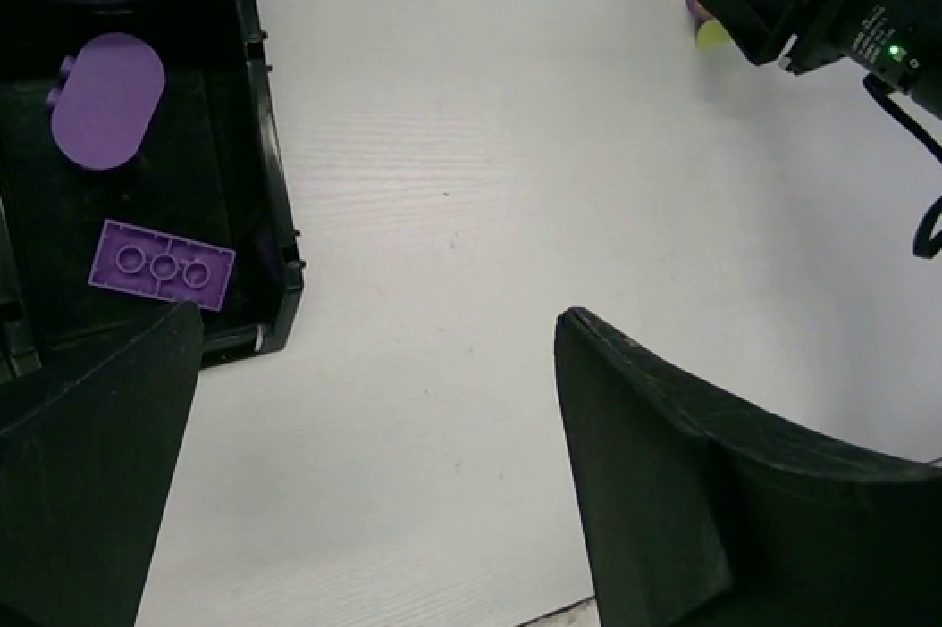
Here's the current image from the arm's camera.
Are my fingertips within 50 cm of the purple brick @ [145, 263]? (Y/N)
Y

